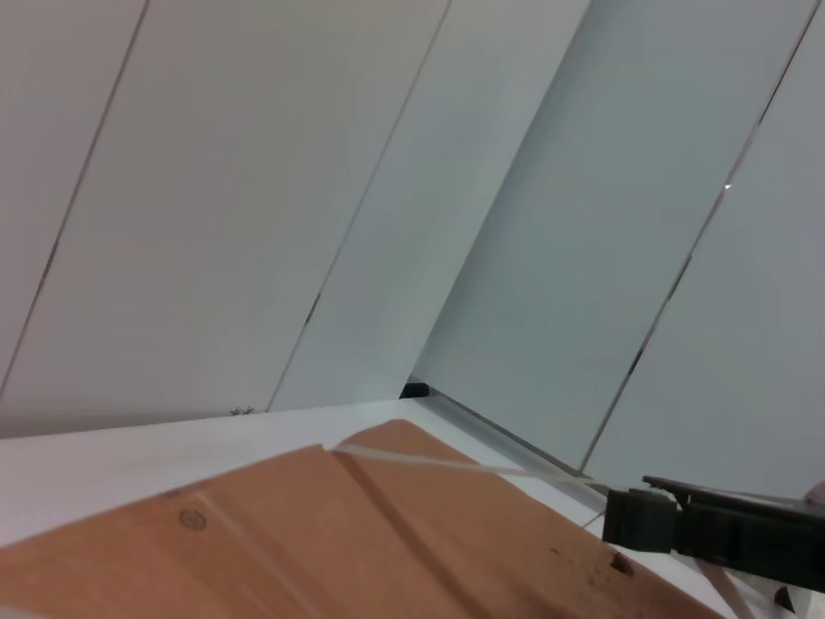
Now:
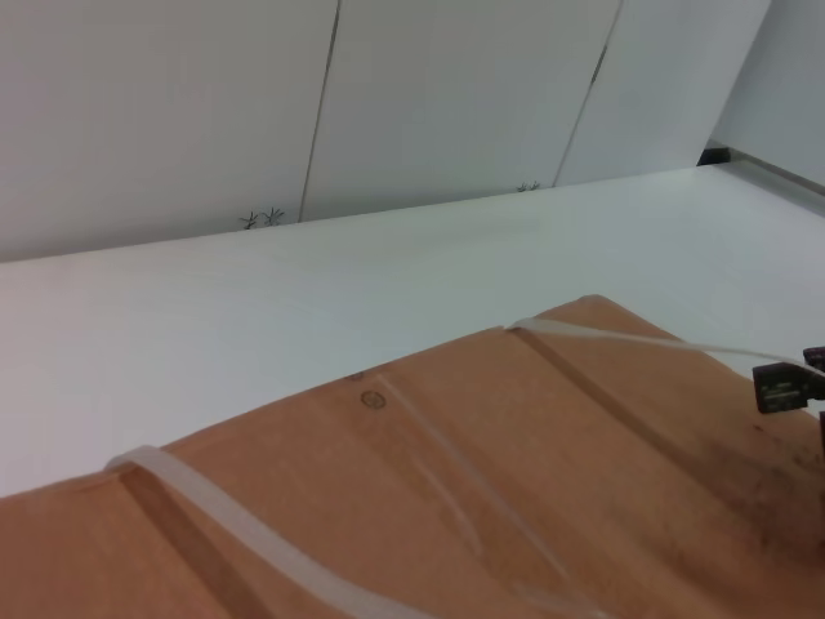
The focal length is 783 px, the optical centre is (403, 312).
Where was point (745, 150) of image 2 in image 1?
[438, 387]
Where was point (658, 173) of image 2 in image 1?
[365, 402]
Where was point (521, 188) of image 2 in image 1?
[235, 412]
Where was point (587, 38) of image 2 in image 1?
[304, 284]
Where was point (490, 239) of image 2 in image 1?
[196, 465]
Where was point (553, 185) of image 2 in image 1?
[267, 409]
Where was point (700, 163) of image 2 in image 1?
[402, 396]
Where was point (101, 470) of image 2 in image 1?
out of view
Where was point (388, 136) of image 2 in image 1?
[99, 357]
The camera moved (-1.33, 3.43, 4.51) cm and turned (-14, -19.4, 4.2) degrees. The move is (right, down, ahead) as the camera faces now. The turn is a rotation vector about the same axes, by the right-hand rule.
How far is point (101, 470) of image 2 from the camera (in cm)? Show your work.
Match in image 1: out of view, so can't triangulate
Estimated depth ≈ 45.5 cm
